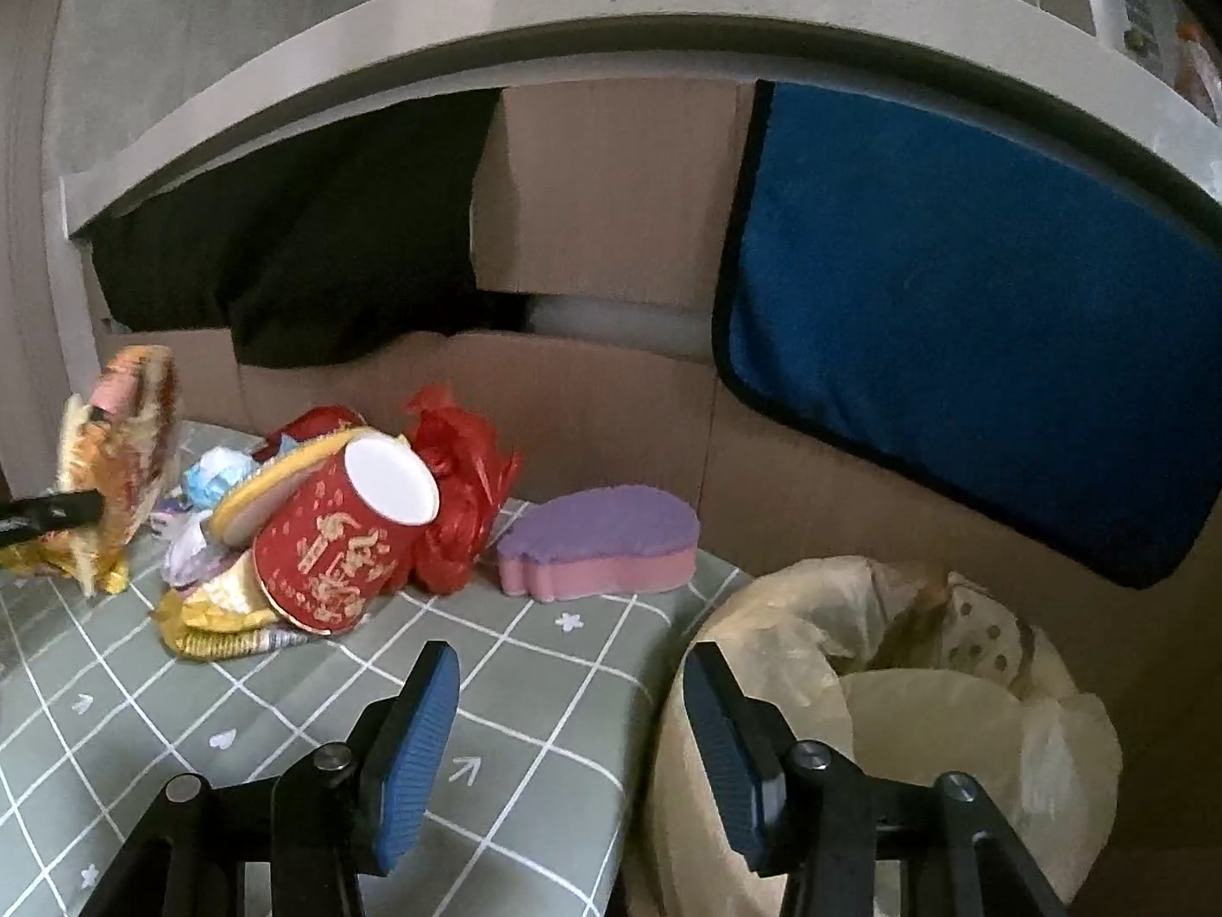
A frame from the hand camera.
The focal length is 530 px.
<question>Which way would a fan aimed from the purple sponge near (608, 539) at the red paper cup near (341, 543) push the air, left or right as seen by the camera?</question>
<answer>Left</answer>
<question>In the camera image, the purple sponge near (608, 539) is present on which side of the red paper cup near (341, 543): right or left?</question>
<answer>Right</answer>
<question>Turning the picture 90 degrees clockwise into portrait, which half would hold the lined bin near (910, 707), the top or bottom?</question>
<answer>Bottom</answer>
